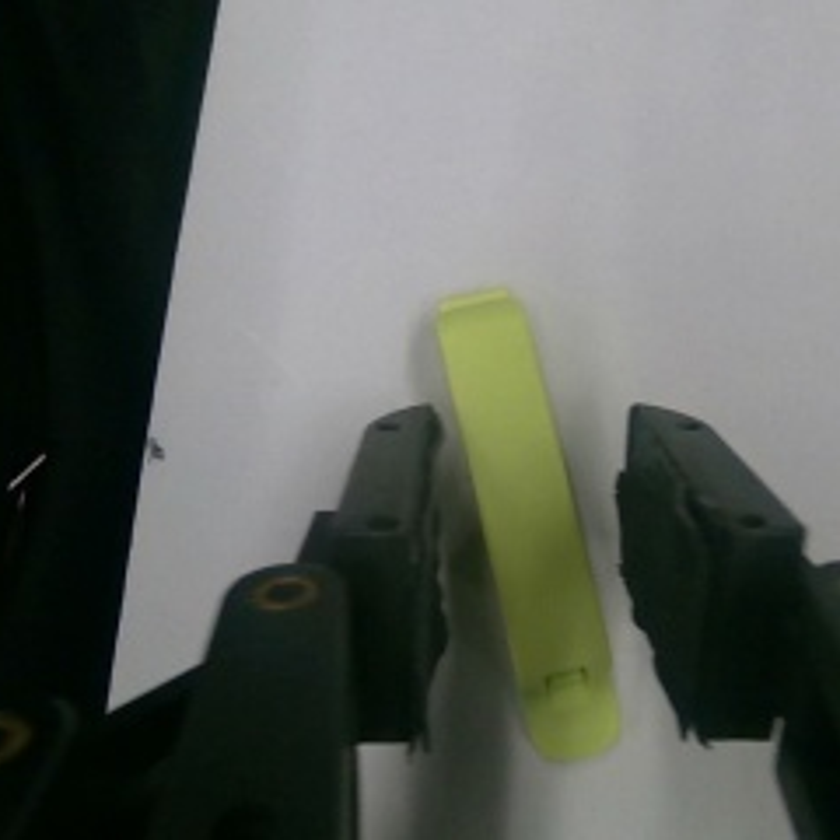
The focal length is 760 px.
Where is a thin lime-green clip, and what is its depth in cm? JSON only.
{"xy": [512, 453], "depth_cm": 10.8}
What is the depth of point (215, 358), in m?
0.12
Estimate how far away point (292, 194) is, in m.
0.12
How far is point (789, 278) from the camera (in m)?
0.12
